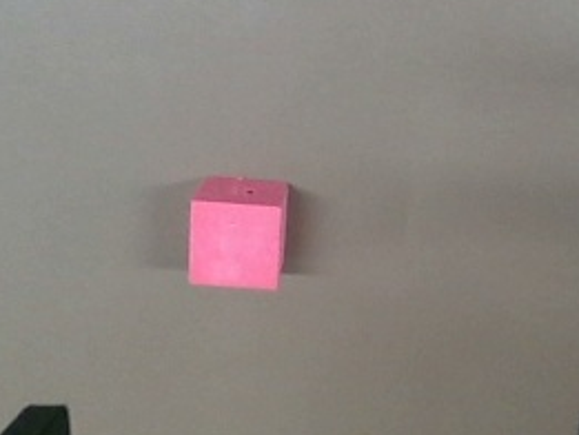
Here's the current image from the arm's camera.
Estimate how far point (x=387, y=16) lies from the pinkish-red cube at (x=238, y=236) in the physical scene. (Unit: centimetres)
18.2
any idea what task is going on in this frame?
Probably picking up or approaching the pink block, though a single frame doesn't confirm it.
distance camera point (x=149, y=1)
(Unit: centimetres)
59.5
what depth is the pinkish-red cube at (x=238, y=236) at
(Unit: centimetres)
58.1
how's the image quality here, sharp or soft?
It's a bit soft and grainy, with fairly dim, even lighting.
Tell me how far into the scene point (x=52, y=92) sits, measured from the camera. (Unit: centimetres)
61.9
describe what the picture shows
A pink cube sits on a plain grey surface with soft shadows on either side, and a dark piece, probably part of the gripper, pokes in at the bottom-left corner.
